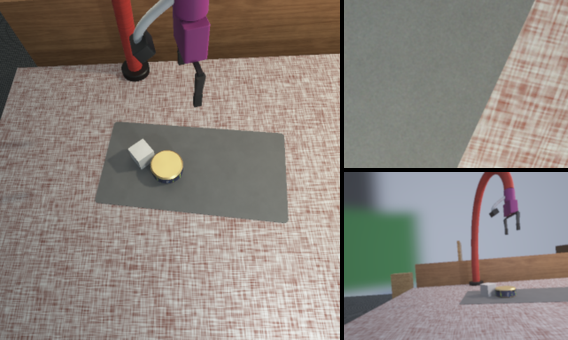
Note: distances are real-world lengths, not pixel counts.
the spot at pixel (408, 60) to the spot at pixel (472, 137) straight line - 0.10 m
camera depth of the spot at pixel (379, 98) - 0.39 m
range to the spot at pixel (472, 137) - 0.41 m
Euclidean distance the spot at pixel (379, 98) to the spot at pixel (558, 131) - 0.18 m
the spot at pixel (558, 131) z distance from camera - 0.41 m
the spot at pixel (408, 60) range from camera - 0.37 m
